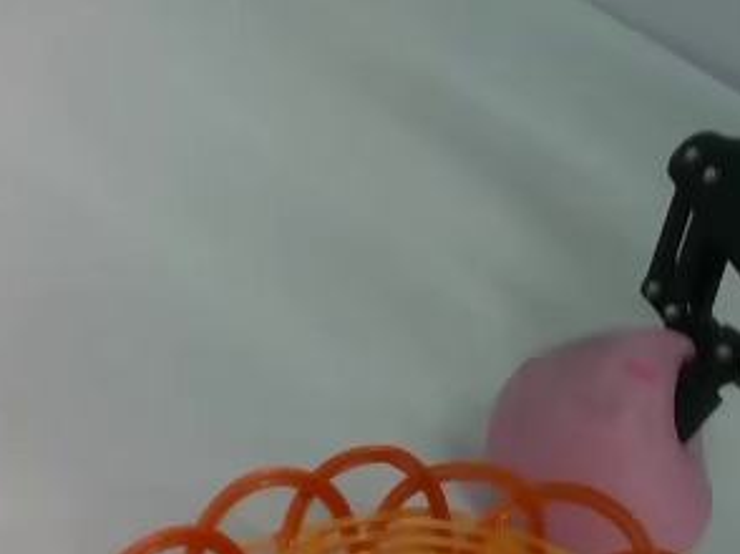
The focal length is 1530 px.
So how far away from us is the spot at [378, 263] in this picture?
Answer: Around 19.0 in.
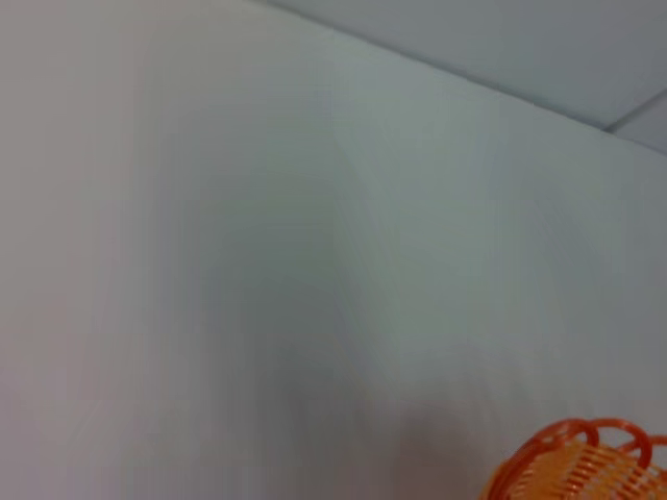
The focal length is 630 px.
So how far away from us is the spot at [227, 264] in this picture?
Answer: Around 9.7 in.
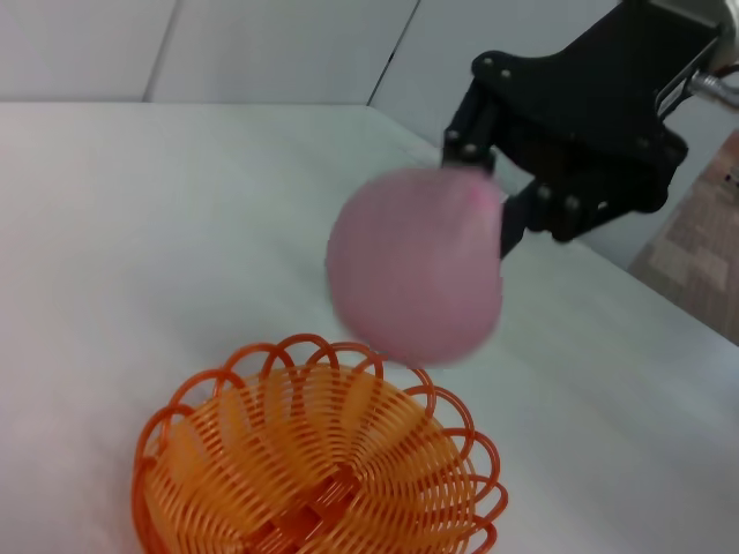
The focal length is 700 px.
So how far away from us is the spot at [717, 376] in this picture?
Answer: Around 24.8 in.
